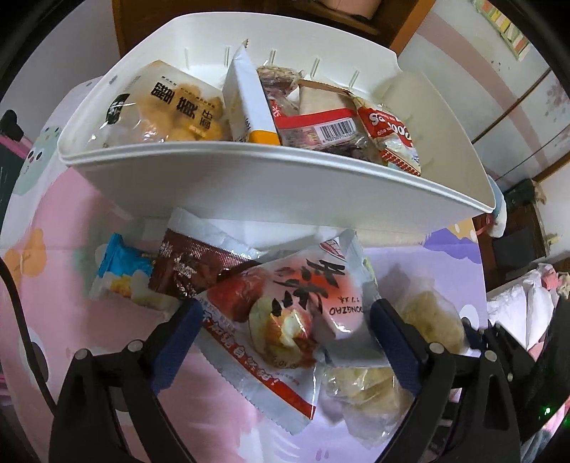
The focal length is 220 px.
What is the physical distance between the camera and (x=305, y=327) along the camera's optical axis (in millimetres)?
88

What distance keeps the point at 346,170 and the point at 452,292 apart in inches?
8.22

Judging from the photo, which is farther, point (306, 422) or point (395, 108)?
point (395, 108)

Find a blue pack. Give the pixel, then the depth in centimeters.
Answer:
[120, 267], 11.1 centimeters

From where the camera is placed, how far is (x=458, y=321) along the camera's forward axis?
14.5 centimetres

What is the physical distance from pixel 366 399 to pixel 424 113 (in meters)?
0.296

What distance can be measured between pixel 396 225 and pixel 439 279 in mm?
92

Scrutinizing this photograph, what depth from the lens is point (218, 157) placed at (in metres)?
0.080

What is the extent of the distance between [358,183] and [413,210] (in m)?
0.061

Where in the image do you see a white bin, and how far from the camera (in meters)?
(270,185), 0.105 meters

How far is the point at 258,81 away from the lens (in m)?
0.120

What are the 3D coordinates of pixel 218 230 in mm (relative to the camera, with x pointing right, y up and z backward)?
(-40, 7, -133)

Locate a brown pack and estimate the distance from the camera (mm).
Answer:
(192, 263), 121 mm

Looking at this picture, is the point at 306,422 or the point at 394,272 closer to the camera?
the point at 306,422

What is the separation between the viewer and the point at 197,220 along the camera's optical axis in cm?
13.0

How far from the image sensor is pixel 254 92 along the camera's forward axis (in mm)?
118

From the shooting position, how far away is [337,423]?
12.7 centimetres

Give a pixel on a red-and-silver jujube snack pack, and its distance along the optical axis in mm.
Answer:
(285, 320), 87 mm

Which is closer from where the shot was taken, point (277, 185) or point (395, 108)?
point (277, 185)

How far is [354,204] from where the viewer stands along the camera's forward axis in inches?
4.98

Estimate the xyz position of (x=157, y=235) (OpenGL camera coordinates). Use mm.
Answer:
(-93, 5, -144)
